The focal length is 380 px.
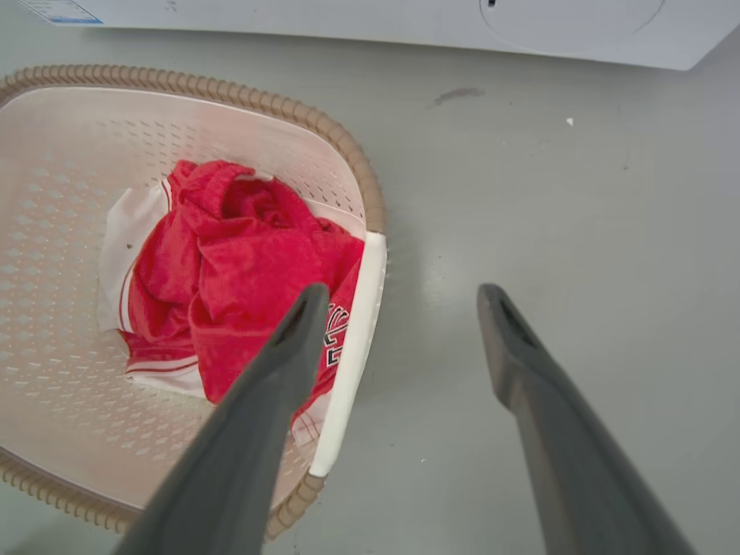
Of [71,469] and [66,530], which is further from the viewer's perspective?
[66,530]

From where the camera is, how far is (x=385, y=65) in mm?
360

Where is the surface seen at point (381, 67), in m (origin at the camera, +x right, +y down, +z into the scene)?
(0.010, -0.201, 0.361)

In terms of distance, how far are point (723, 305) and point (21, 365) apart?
0.567 metres

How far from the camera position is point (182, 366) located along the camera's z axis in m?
0.339

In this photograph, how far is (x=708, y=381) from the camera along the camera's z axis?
28.5 centimetres

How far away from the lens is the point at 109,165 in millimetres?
356

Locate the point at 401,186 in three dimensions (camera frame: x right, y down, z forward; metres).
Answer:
(0.028, -0.084, 0.347)

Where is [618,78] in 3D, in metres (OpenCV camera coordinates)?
(0.220, -0.177, 0.318)

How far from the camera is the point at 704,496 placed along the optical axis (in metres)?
0.277

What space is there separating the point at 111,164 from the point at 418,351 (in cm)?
32.6

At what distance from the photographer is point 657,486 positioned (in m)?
0.282

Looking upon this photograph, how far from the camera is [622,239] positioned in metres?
0.307

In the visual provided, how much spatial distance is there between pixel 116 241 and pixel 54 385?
13.3 centimetres

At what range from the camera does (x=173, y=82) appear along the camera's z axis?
0.741ft

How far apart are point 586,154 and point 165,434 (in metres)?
0.402

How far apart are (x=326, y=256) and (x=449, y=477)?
0.694 feet

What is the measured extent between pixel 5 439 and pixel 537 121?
451 millimetres

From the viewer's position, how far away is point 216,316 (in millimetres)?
284

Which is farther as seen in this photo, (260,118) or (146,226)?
(146,226)

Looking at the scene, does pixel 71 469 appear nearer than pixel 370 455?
Yes
